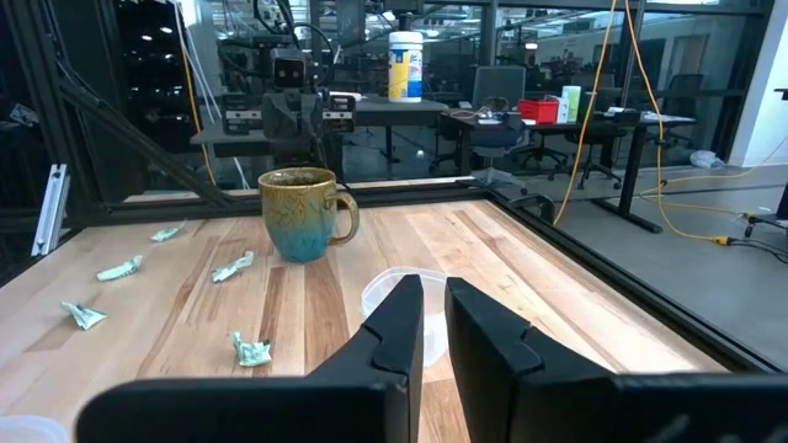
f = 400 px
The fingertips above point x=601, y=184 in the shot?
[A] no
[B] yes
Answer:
A
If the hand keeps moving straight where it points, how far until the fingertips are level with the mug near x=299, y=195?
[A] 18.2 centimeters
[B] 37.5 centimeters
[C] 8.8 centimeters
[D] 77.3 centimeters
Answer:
B
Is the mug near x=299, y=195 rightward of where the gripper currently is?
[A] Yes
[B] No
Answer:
B
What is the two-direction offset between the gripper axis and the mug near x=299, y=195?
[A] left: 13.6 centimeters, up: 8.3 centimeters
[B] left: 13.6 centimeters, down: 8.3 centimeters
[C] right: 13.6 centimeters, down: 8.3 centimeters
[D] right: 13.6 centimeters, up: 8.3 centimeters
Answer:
B
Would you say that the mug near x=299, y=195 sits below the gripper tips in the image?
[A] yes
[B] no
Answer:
B
